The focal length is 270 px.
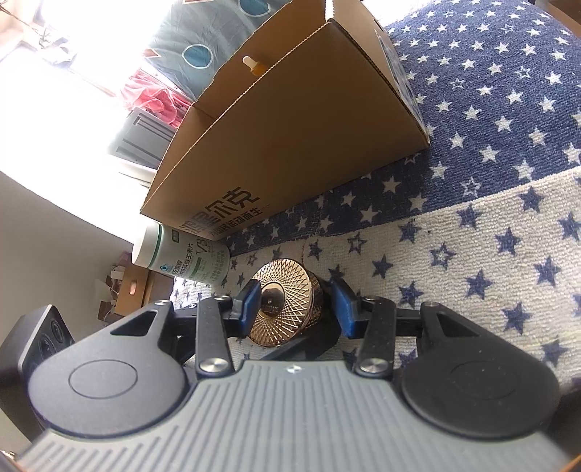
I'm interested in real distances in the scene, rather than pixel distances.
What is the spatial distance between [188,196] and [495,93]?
0.312m

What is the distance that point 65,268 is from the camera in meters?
1.169

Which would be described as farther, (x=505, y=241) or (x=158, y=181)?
(x=158, y=181)

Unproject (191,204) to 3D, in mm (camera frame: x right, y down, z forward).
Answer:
(-119, -23, 298)

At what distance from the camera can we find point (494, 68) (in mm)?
158

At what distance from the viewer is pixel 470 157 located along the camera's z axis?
6.28 inches

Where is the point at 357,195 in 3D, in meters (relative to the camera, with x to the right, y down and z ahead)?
(0.054, -0.024, 0.227)

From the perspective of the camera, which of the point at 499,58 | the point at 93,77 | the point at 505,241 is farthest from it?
the point at 93,77

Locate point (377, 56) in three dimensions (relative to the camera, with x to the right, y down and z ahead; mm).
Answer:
(56, -114, 153)

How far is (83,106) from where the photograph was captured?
5.610 feet

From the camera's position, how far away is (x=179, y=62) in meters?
1.722

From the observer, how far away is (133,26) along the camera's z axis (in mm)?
1593

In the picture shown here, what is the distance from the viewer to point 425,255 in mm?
157

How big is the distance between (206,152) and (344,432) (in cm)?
21.9

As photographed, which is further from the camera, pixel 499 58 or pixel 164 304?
pixel 499 58

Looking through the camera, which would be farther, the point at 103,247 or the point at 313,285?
the point at 103,247

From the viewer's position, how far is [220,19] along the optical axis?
1453 mm

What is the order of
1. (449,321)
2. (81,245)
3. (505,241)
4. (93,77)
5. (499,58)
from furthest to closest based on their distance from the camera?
(93,77)
(81,245)
(499,58)
(505,241)
(449,321)

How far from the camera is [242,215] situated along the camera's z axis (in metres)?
0.311

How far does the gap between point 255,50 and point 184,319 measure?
0.386 meters

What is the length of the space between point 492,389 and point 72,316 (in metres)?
1.823

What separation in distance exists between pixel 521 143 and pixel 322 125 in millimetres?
144

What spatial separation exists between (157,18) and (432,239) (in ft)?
7.403
